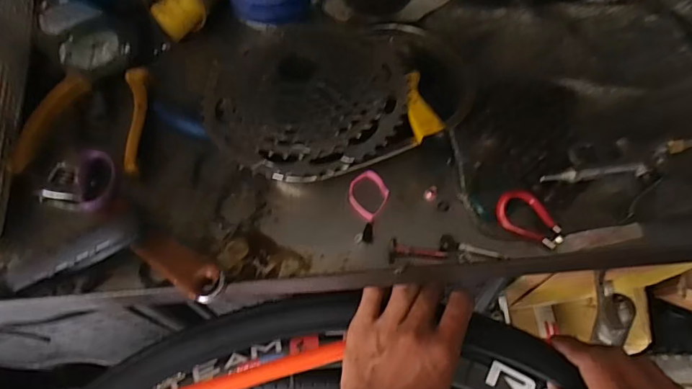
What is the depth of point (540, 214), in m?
0.340
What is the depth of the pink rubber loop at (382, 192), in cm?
37.2
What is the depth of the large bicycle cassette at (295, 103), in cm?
39.3
